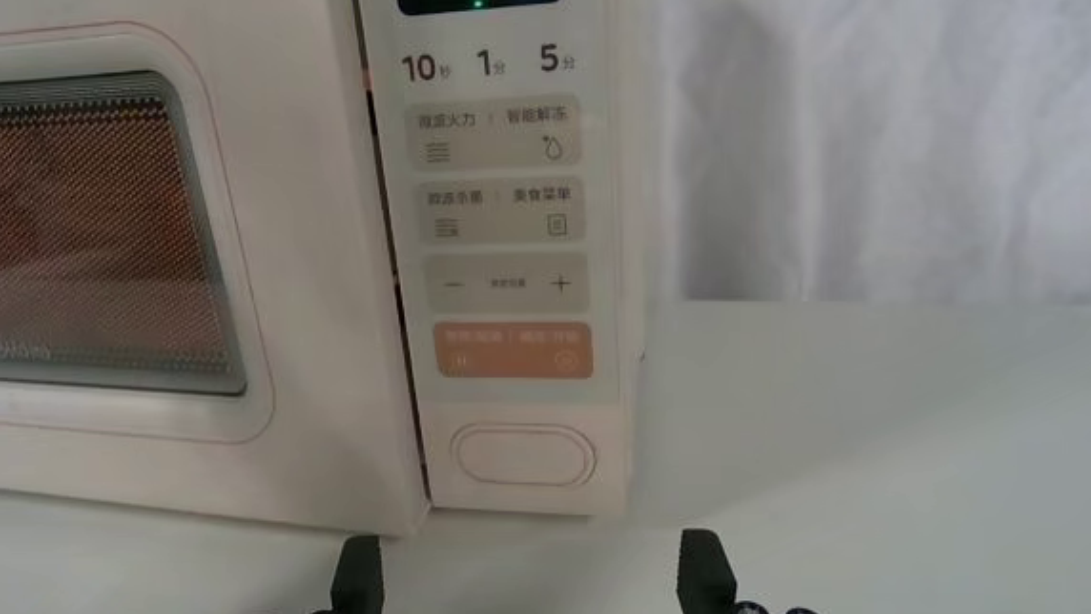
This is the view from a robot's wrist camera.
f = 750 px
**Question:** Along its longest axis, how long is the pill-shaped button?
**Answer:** 2.2 in

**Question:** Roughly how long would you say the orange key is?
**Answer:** 2.3 in

